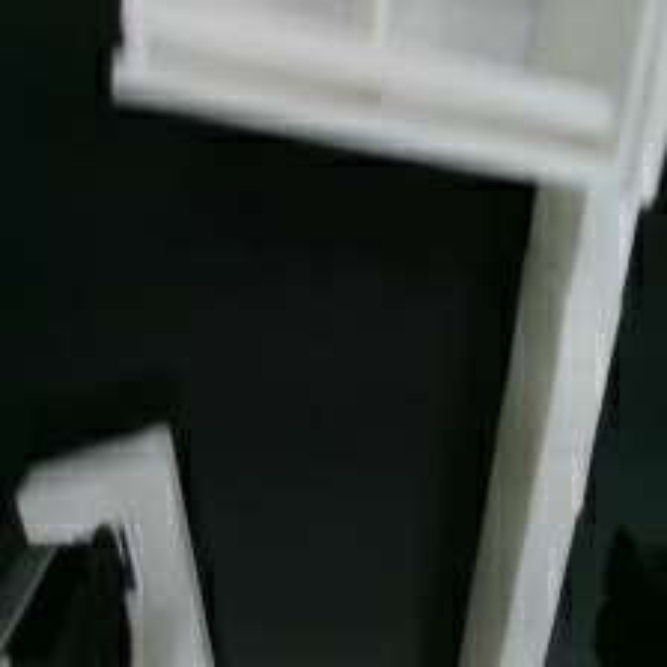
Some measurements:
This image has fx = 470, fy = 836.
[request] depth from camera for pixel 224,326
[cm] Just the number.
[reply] 18.4
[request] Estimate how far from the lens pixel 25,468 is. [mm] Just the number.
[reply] 186
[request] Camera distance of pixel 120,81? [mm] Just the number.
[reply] 161
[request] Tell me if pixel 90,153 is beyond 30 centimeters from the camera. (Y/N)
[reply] N
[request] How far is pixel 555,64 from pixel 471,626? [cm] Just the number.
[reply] 14.4
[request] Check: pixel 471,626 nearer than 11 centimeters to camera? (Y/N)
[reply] N
